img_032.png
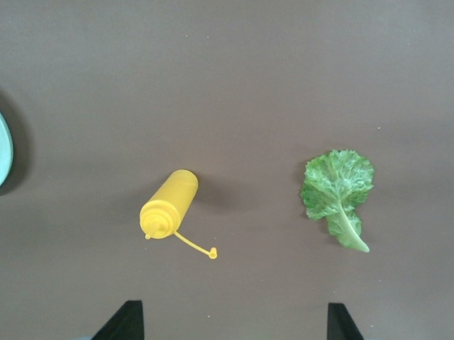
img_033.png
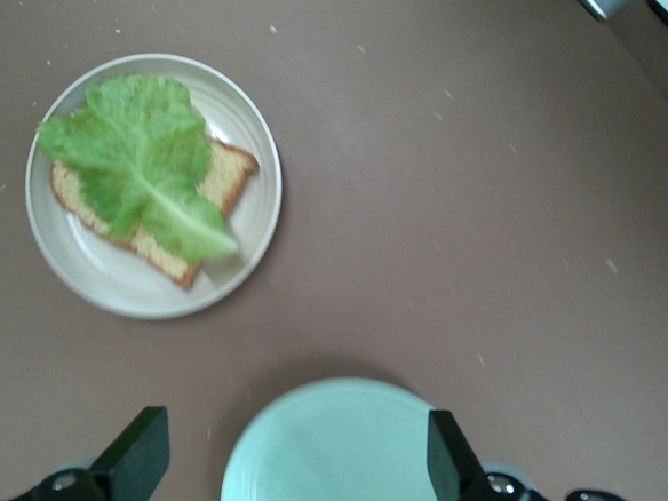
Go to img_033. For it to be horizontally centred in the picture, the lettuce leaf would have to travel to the right.
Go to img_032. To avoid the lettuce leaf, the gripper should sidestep left.
